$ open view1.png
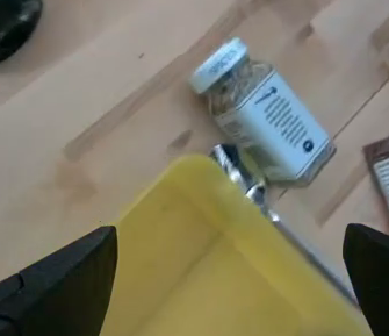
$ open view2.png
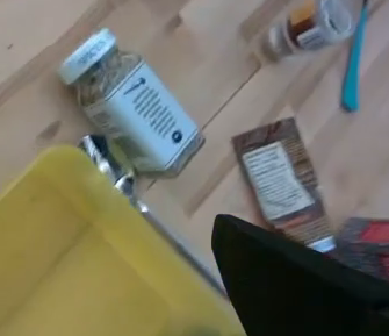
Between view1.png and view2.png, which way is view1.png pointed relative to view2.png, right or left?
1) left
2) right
1
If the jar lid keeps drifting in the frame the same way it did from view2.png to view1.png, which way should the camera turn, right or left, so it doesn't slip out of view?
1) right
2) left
1
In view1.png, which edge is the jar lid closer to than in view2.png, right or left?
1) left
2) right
2
